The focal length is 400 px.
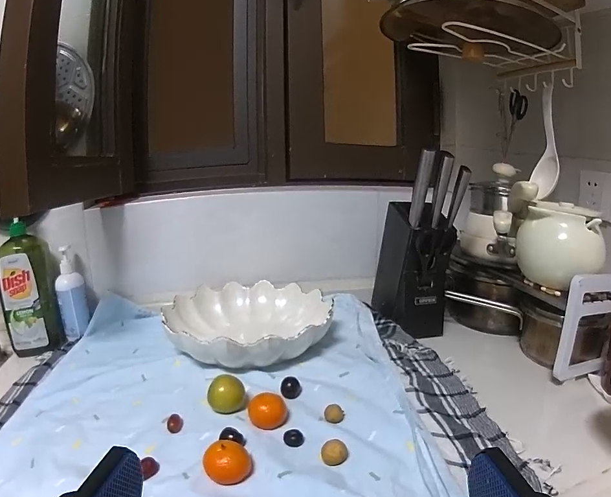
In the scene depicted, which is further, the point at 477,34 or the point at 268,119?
the point at 268,119

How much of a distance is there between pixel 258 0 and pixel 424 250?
671 millimetres

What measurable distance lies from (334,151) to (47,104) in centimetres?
58.0

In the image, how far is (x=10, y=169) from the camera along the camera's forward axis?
1.379ft

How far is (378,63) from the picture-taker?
0.855 m

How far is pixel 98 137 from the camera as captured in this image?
0.660 m

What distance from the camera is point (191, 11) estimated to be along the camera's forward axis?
81.4 centimetres

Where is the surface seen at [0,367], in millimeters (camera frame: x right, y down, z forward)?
(-577, 190, 567)

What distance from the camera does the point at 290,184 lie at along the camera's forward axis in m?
0.852

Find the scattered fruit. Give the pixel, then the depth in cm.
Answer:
(226,462), 32.9 cm

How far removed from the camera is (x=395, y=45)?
84.4cm

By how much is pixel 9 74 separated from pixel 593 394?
95.4 centimetres

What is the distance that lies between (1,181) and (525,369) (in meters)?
0.830

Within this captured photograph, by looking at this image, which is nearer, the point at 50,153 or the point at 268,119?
the point at 50,153

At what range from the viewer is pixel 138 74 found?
2.635 ft

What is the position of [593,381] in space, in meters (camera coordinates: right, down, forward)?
(0.463, 0.186, 0.490)

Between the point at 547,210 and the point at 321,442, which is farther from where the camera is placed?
the point at 547,210

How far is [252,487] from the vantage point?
0.321 metres
